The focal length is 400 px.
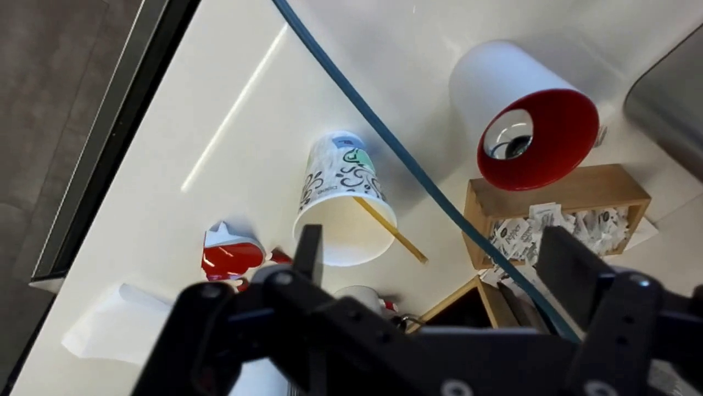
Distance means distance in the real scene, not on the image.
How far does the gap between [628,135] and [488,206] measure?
177 millimetres

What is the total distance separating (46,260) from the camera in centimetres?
57.6

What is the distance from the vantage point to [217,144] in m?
0.406

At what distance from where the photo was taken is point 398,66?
367 millimetres

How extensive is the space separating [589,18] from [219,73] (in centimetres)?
32.8

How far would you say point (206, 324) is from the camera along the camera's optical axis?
0.094 m

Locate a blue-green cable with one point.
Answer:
[378, 121]

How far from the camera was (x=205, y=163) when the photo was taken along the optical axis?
0.420 m

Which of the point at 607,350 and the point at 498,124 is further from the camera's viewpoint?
the point at 498,124

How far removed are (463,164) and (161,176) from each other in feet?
1.074

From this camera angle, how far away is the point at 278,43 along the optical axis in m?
0.344

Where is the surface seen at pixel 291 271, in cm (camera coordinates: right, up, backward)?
(-1.9, -2.1, -11.8)

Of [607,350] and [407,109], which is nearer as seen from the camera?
[607,350]

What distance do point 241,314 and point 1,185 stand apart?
1.786m

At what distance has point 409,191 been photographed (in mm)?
470

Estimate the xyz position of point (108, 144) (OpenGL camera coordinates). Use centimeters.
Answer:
(-26.7, 6.0, -43.8)

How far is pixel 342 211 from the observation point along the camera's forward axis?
15.23 inches

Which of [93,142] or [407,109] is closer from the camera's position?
[407,109]
